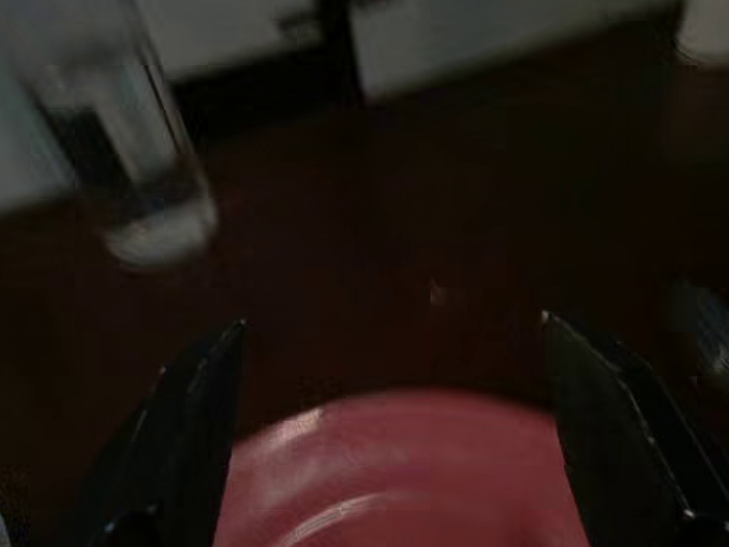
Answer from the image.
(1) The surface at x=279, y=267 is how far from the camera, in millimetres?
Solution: Somewhere near 382 mm.
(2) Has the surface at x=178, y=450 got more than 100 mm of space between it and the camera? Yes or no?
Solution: No
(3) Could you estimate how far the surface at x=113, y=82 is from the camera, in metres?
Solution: 0.309 m from the camera.
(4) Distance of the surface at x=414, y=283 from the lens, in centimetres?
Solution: About 34.3 cm.
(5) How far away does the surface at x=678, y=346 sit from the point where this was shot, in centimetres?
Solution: About 27.0 cm from the camera.
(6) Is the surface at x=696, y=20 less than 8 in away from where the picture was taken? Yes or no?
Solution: No
